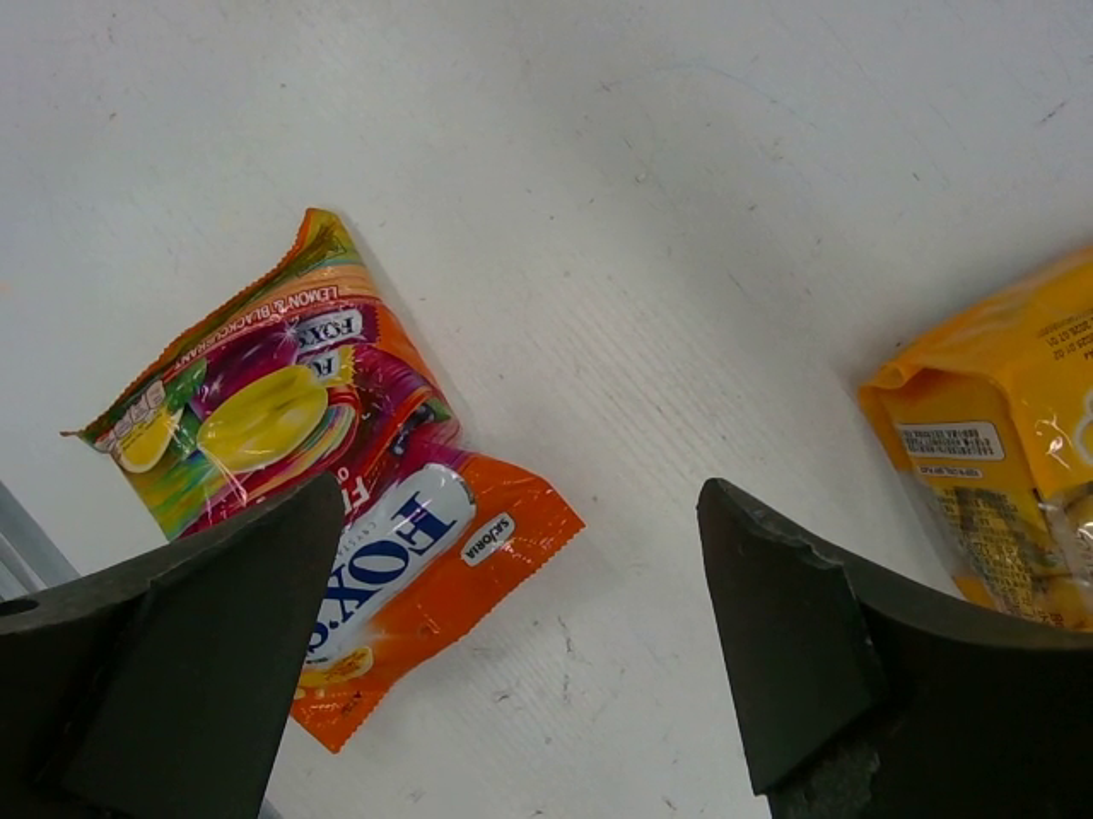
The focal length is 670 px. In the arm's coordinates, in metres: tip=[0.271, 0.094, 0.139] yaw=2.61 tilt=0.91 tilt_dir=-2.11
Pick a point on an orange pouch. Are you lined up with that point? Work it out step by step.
Orange pouch: at (1008, 461)
Going straight down, the gripper lands at: (527, 471)
Error right in the image ≈ 0.150 m
Error up in the image ≈ 0.006 m
Image right, in the arm's axes = (cos(yaw), sin(yaw)) = (cos(2.61), sin(2.61)) = (-0.862, 0.507)
Image up, in the arm's axes = (-sin(yaw), cos(yaw)) = (-0.507, -0.862)
Move = error right × image right + error up × image up = 0.150 × (-0.862, 0.507) + 0.006 × (-0.507, -0.862) = (-0.132, 0.071) m
Target = tip + move = (0.271, 0.094) + (-0.132, 0.071) = (0.139, 0.165) m
Distance to move = √((-0.132)² + 0.071²) = 0.150 m
Lined up (within 0.02 m)? 0.150 ≥ 0.02, so no
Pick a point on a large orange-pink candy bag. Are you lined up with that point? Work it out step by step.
Large orange-pink candy bag: at (397, 540)
Going straight down, the gripper lands at: (527, 471)
Error right in the image ≈ -0.045 m
Error up in the image ≈ -0.023 m
Image right, in the arm's axes = (cos(yaw), sin(yaw)) = (cos(2.61), sin(2.61)) = (-0.862, 0.507)
Image up, in the arm's axes = (-sin(yaw), cos(yaw)) = (-0.507, -0.862)
Move = error right × image right + error up × image up = -0.045 × (-0.862, 0.507) + (-0.023) × (-0.507, -0.862) = (0.050, -0.003) m
Target = tip + move = (0.271, 0.094) + (0.050, -0.003) = (0.321, 0.091) m
Distance to move = √(0.050² + (-0.003)²) = 0.050 m
Lined up (within 0.02 m)? 0.050 ≥ 0.02, so no
